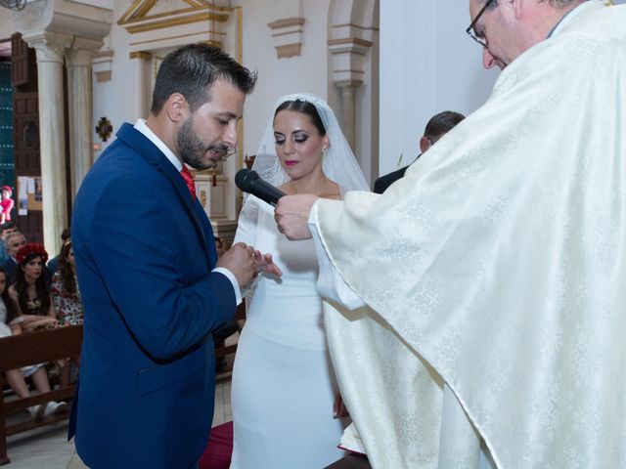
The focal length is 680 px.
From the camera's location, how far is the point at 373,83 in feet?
31.9

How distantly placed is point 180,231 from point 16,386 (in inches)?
147

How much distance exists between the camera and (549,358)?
1.38 m

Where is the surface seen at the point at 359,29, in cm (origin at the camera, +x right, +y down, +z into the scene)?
(66, -289, 959)

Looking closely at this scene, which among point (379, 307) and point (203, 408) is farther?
point (203, 408)

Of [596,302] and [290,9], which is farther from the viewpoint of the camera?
[290,9]

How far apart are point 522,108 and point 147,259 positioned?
36.8 inches

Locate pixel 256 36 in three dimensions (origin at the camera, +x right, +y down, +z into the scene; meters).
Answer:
(-0.86, -3.05, 10.44)

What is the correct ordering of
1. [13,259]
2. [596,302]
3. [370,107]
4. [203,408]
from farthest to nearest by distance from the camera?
1. [370,107]
2. [13,259]
3. [203,408]
4. [596,302]

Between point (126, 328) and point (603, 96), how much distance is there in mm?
1266

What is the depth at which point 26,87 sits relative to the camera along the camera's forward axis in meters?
12.7

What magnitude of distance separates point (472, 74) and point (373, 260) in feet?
8.21

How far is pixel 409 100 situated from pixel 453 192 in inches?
97.0

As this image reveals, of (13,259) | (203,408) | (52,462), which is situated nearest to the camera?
(203,408)

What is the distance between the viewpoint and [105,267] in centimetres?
167

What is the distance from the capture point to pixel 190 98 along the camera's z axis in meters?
1.92

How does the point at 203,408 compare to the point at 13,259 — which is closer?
the point at 203,408

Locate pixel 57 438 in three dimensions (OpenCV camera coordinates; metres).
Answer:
(-1.76, 1.41, 4.68)

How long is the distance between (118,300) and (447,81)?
2.59 meters

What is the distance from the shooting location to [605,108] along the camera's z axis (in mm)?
1388

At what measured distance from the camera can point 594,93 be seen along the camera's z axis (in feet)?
4.55

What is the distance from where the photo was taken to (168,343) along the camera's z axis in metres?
1.70

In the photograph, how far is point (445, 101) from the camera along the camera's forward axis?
3760 mm
